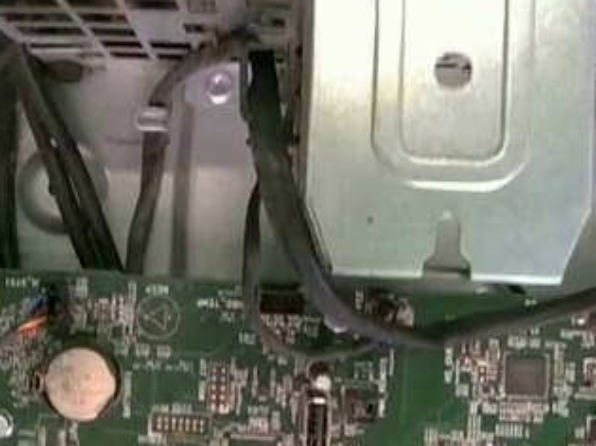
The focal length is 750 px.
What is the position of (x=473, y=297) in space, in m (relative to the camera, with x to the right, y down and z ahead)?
(0.048, 0.020, 0.217)

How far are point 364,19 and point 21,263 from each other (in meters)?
0.142

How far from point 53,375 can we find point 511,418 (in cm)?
12.7

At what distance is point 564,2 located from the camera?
13.4 cm

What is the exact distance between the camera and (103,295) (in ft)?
0.686

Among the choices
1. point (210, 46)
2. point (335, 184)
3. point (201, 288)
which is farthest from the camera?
point (201, 288)

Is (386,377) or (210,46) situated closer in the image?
(210,46)

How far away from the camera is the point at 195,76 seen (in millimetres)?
219

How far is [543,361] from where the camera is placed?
0.217m

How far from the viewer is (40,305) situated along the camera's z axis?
190 millimetres

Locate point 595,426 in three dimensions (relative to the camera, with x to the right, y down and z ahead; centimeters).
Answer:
(8.0, 5.5, 21.8)

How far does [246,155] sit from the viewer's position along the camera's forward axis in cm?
22.5

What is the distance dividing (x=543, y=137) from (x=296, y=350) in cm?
10.1

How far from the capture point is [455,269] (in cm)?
13.3

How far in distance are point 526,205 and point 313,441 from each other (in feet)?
0.321

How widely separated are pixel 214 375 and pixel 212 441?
19 mm

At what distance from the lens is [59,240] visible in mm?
224

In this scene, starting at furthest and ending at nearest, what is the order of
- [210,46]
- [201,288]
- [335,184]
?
[201,288], [210,46], [335,184]

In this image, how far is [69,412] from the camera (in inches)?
7.98

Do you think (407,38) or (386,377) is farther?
(386,377)

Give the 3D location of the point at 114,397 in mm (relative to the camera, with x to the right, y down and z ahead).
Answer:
(-51, 49, 205)

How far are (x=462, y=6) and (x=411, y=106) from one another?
0.019m

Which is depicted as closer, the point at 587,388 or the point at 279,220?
the point at 279,220
